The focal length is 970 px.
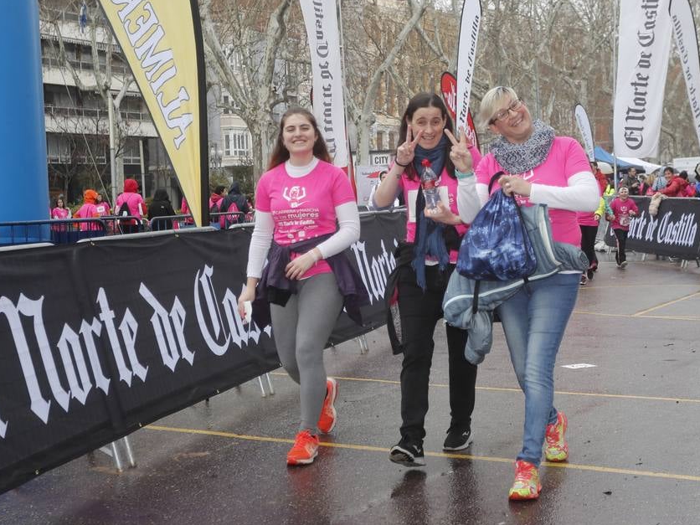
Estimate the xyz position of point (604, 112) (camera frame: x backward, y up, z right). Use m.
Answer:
(-75.10, 11.81, 20.03)

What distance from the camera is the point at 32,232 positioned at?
8391 millimetres

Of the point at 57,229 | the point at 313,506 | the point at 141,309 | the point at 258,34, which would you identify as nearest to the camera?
the point at 313,506

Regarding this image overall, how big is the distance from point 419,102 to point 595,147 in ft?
105

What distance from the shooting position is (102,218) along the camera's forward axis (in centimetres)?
863

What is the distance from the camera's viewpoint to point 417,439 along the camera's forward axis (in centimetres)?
515

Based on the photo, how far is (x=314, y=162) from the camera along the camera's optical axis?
213 inches

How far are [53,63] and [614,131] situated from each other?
5598 centimetres

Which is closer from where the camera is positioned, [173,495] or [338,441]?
[173,495]

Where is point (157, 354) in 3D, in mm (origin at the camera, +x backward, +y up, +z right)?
(-5949, -554, -1154)

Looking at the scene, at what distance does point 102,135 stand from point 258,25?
20448 mm

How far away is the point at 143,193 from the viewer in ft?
199

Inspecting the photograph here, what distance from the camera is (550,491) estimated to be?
15.5 feet

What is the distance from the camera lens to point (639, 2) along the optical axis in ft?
53.5

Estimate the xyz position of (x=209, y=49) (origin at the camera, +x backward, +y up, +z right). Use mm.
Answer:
(-27627, 6033, -3965)

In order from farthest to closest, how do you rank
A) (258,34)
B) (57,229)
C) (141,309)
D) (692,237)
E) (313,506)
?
1. (258,34)
2. (692,237)
3. (57,229)
4. (141,309)
5. (313,506)

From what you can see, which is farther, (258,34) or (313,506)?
(258,34)

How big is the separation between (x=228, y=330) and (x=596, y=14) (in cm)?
4550

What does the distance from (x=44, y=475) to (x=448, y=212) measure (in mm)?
2688

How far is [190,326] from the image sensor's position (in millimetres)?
6380

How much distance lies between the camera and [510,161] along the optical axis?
15.5 ft

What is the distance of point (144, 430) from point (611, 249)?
18430 mm

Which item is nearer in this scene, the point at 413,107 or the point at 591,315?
the point at 413,107
